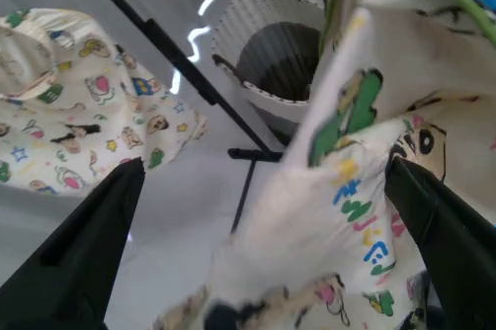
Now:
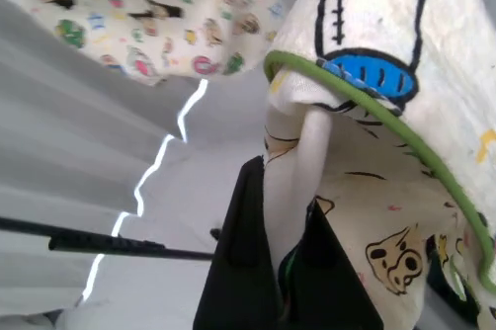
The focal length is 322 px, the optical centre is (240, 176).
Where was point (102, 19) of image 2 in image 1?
[24, 150]
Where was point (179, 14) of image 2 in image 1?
[98, 129]
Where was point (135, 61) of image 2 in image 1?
[65, 179]
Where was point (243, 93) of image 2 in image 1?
[178, 178]
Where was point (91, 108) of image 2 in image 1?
[27, 233]
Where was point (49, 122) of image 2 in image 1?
out of view
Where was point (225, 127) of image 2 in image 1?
[169, 214]
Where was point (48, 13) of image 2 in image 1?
out of view
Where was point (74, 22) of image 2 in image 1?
out of view
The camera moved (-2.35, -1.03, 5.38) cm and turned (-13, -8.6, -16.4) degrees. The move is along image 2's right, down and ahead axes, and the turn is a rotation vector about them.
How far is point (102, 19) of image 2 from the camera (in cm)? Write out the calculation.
In image 1: (24, 150)
Lens distortion: small
Corrected for the turn = (24, 150) rotated by (13, 8.6, 16.4) degrees = (102, 27)
Parallax in y = 27 - 19 = 8 px, too small to triangulate
Estimated depth: about 53.9 cm
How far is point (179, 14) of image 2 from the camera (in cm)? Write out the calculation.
In image 1: (98, 129)
Lens distortion: small
Corrected for the turn = (98, 129) rotated by (13, 8.6, 16.4) degrees = (174, 22)
Parallax in y = 22 - 14 = 8 px, too small to triangulate
Estimated depth: about 53.1 cm
